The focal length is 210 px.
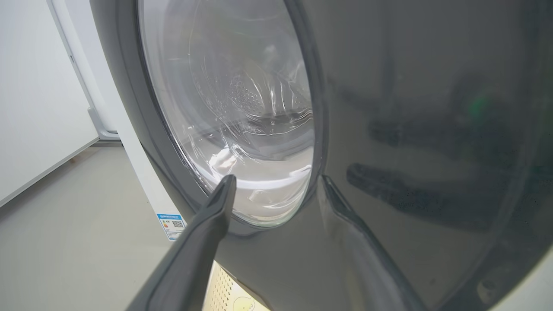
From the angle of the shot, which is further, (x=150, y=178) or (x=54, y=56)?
(x=54, y=56)

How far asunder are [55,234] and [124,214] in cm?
21.3

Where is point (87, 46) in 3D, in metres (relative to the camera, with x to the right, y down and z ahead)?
(-0.298, -0.164, 0.326)

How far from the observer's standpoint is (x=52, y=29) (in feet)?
2.92

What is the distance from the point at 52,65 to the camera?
2.960 feet

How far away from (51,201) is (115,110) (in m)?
0.76

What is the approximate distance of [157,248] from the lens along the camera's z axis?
2.023ft

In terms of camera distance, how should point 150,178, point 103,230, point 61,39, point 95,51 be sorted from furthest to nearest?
point 61,39 > point 103,230 > point 150,178 > point 95,51

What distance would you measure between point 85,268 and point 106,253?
0.06 m

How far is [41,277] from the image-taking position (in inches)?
21.05

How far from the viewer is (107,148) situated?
1.17 meters

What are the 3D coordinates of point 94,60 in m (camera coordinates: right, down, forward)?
(-0.294, -0.146, 0.336)

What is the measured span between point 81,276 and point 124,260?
0.11 m

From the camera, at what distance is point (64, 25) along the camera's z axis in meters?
0.92

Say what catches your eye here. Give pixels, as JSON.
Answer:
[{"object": "washing machine", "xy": [142, 182]}]

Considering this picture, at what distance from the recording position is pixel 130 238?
2.125 ft

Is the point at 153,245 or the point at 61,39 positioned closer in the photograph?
the point at 153,245

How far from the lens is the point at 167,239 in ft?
2.10
